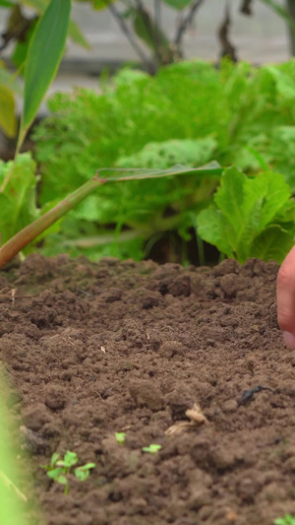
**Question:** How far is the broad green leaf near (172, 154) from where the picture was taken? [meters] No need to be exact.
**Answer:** Maybe 1.03 m.

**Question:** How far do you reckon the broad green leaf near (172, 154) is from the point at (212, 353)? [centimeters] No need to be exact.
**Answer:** Roughly 40 cm in a straight line.

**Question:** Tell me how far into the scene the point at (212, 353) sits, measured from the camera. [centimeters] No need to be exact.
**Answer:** 67 cm, roughly.

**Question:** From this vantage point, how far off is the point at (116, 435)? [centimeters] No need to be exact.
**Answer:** 58 cm from the camera.

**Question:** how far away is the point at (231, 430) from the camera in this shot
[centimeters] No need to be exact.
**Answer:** About 58 cm.

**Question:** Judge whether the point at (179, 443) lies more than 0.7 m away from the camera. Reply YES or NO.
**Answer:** NO

